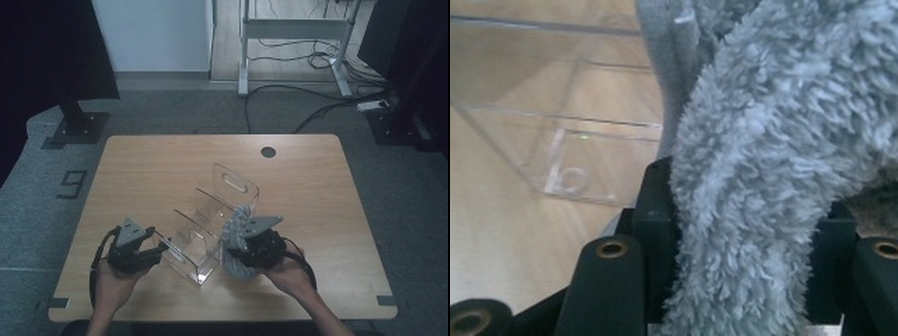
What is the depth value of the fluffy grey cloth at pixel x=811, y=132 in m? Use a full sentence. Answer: The picture puts the fluffy grey cloth at pixel x=811, y=132 at a depth of 0.064 metres.
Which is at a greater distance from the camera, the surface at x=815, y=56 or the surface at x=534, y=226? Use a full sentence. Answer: Between the surface at x=534, y=226 and the surface at x=815, y=56, the one that lies farther from the camera is the surface at x=534, y=226.
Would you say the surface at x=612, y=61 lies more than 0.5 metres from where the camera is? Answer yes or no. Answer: No
